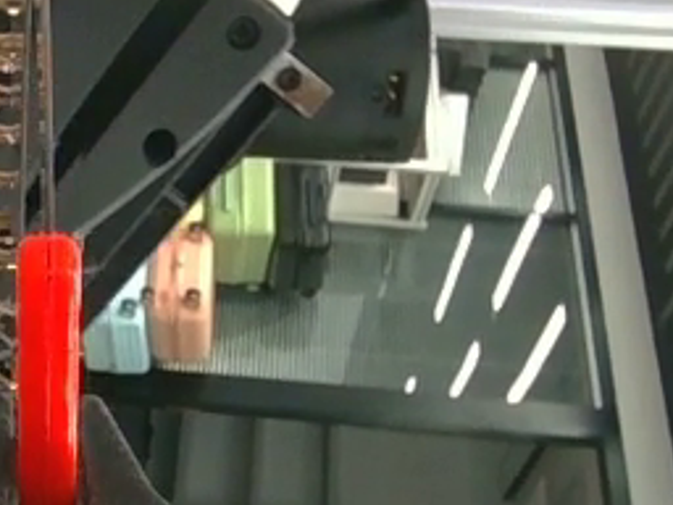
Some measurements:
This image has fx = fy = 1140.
depth reading for point (569, 501) = 4.34 m
depth of point (661, 466) = 4.03 m
point (148, 361) distance from lens = 3.90 m
point (169, 264) distance from lens = 3.76 m
depth at point (337, 322) = 4.27 m
true distance point (169, 264) to point (569, 501) = 1.68 m
